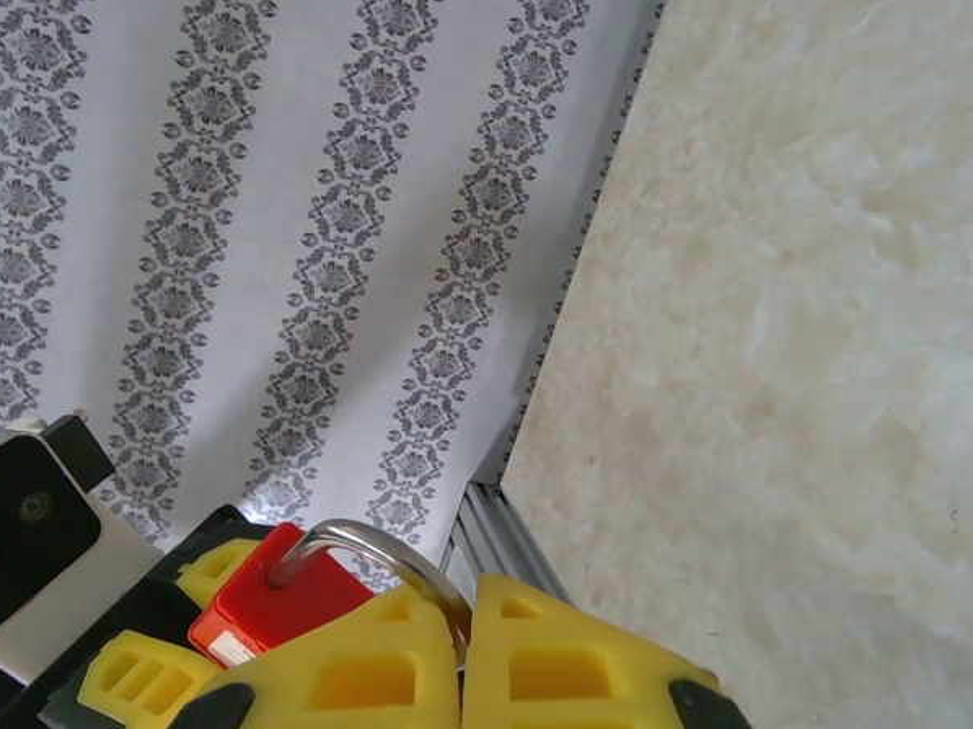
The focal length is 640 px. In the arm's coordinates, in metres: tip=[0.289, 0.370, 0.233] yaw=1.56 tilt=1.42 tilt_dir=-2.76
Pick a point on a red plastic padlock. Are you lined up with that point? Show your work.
Red plastic padlock: pixel (250, 617)
Going straight down, the gripper lands: right of the picture
Error right in the picture ≈ -0.044 m
Error up in the picture ≈ 0.010 m
Picture right, in the arm's axes = (cos(yaw), sin(yaw)) = (cos(1.56), sin(1.56)) = (0.011, 1.000)
Picture up, in the arm's axes = (-sin(yaw), cos(yaw)) = (-1.000, 0.011)
Move = error right × picture right + error up × picture up = -0.044 × (0.011, 1.000) + 0.010 × (-1.000, 0.011) = (-0.010, -0.044) m
Target = tip + move = (0.289, 0.370) + (-0.010, -0.044) = (0.279, 0.326) m
Distance to move = √((-0.010)² + (-0.044)²) = 0.045 m
Lined up (within 0.02 m)? 0.045 ≥ 0.02, so no
